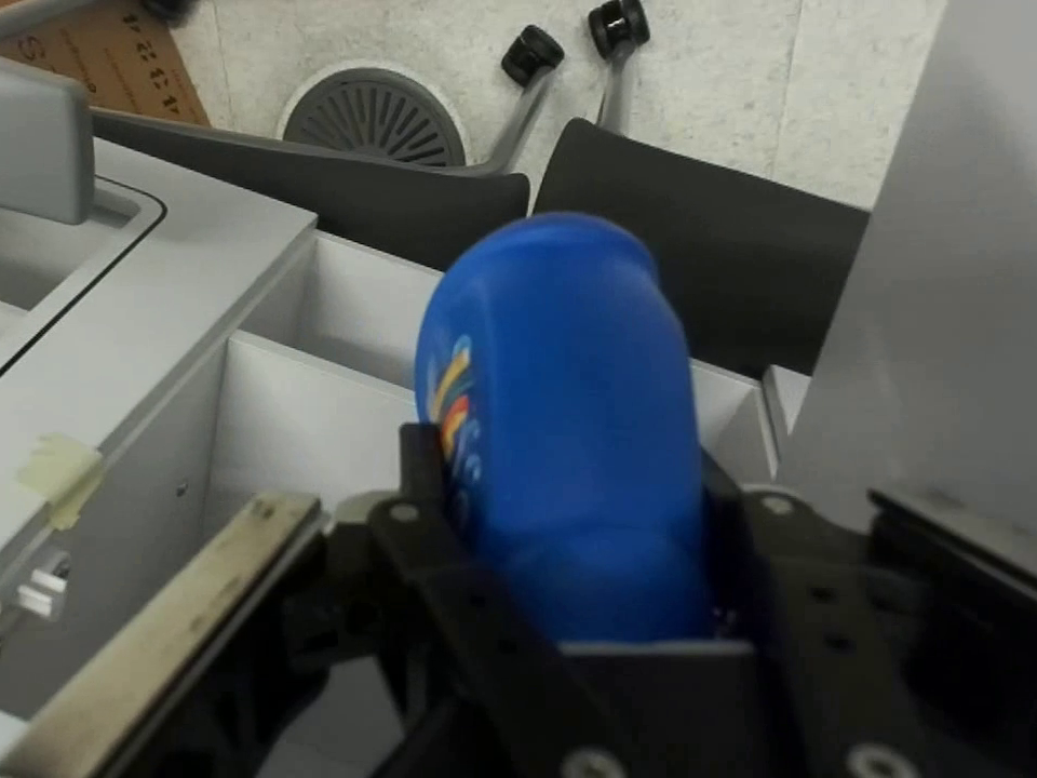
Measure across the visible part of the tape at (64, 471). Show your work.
True size ≈ 2.1 cm
Opposite edges: (30, 460), (89, 498)
Size in pixels = √((89 − 30)² + (498 − 460)²) = 70 px
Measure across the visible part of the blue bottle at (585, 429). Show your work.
True size ≈ 4.6 cm
Opposite edges: (443, 447), (694, 417)
Size in pixels = √((694 − 443)² + (447 − 417)²) = 253 px
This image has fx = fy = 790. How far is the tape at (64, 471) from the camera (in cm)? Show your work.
Depth = focal length × true size ÷ size in pixels = 790 × 2.1 ÷ 70 = 23.7 cm
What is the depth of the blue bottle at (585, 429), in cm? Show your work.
Depth = focal length × true size ÷ size in pixels = 790 × 4.6 ÷ 253 = 14.4 cm
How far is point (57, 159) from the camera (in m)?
0.28
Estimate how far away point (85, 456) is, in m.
0.25
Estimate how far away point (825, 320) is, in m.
0.41
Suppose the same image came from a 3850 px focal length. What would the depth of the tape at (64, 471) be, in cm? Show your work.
Depth = focal length × true size ÷ size in pixels = 3850 × 2.1 ÷ 70 = 115.5 cm
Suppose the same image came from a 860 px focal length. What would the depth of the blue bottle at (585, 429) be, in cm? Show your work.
Depth = focal length × true size ÷ size in pixels = 860 × 4.6 ÷ 253 = 15.6 cm
